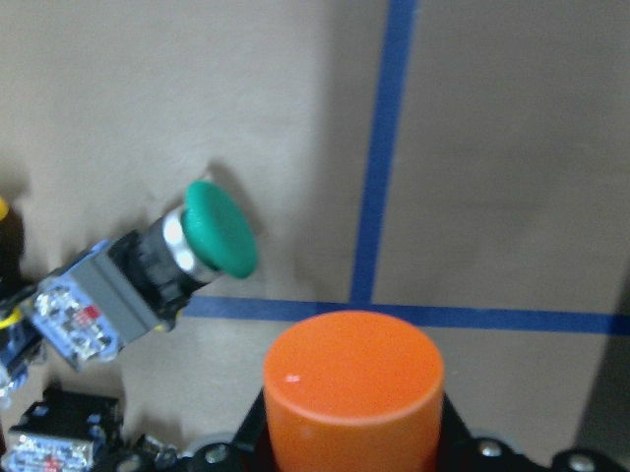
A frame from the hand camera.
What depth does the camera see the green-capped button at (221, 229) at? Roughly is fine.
15 cm
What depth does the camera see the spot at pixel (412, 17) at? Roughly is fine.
16 cm
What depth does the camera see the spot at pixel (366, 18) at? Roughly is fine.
16 cm
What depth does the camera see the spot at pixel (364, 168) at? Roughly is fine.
18 cm
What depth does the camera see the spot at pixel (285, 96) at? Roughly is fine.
17 cm
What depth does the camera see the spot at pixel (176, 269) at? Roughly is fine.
15 cm
